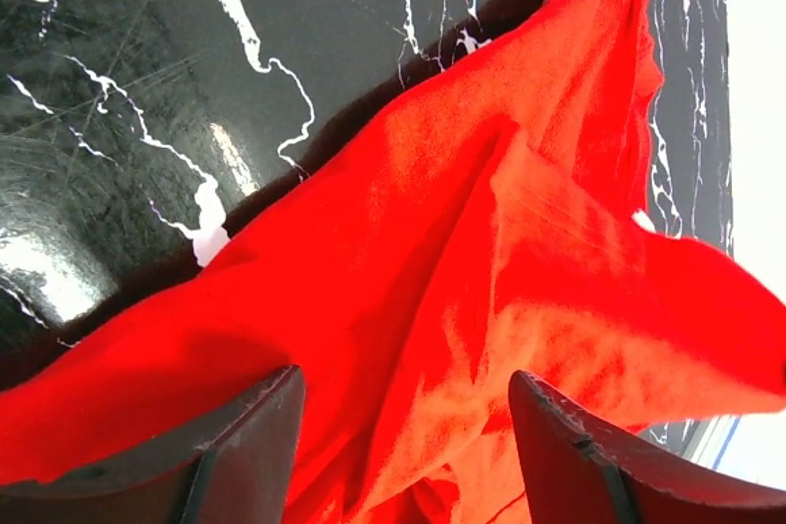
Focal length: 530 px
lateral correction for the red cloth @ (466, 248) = 1.9 centimeters right.
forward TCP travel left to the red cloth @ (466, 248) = 4.4 centimeters.
